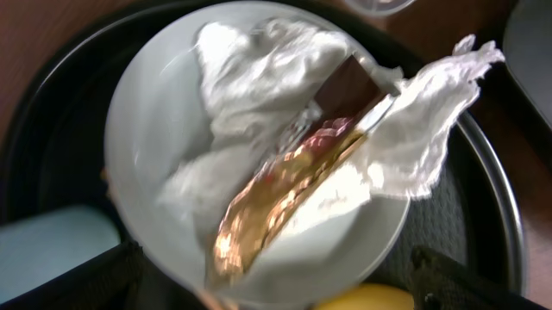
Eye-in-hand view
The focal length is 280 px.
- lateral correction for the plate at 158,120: left: 0.078 meters
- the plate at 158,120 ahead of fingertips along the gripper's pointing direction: 0.107 meters
